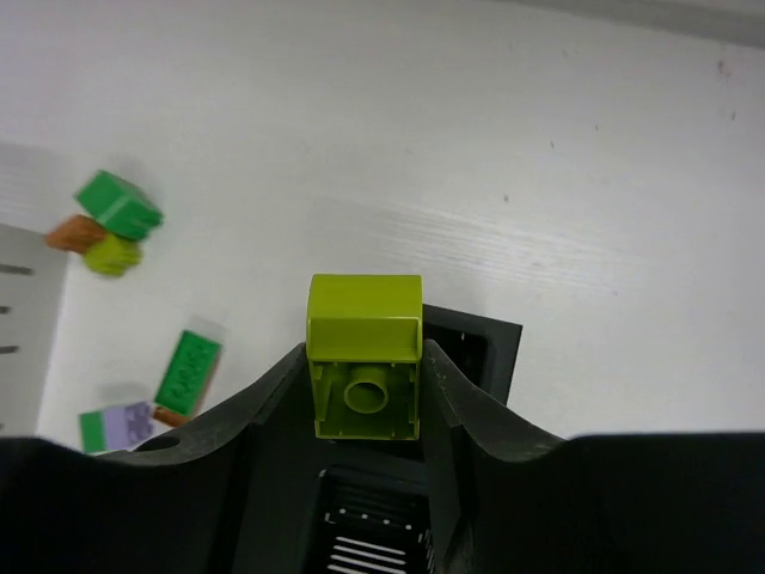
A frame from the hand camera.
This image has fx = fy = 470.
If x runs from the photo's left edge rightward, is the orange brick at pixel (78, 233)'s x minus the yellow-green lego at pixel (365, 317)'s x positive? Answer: No.
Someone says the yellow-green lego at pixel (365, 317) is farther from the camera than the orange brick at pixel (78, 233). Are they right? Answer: No.
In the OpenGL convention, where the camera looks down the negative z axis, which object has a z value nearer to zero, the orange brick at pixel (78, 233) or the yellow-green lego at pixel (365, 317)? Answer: The yellow-green lego.
